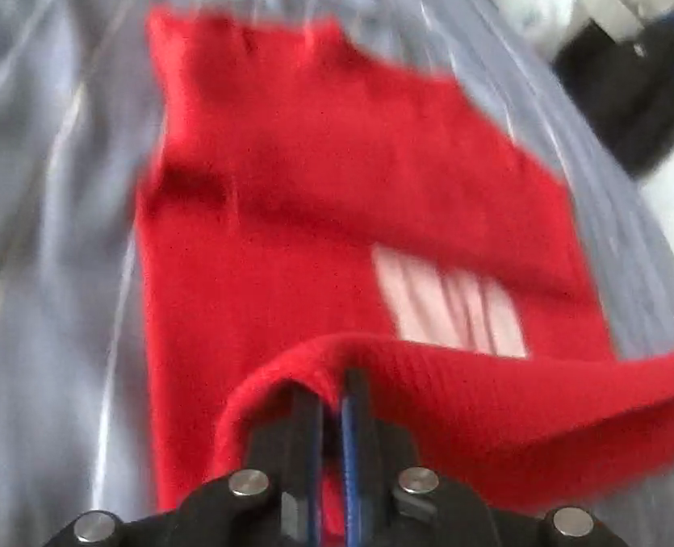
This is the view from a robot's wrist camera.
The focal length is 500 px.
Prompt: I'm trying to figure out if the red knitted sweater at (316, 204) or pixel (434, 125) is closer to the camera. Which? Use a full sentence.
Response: Of pixel (434, 125) and the red knitted sweater at (316, 204), the one nearer the lens is the red knitted sweater at (316, 204).

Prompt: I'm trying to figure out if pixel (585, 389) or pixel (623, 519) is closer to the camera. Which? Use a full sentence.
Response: Of pixel (623, 519) and pixel (585, 389), the one nearer the lens is pixel (585, 389).

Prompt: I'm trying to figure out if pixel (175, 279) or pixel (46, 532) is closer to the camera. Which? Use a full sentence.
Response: Of pixel (46, 532) and pixel (175, 279), the one nearer the lens is pixel (46, 532).

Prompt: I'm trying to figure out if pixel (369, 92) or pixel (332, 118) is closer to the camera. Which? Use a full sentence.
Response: Of pixel (332, 118) and pixel (369, 92), the one nearer the lens is pixel (332, 118).

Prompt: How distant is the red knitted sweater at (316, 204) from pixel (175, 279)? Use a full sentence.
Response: The Euclidean distance from pixel (175, 279) to the red knitted sweater at (316, 204) measures 3.6 inches.

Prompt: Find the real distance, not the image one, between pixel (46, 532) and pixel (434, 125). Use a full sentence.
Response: Pixel (434, 125) lies at a distance from pixel (46, 532) of about 14.5 inches.

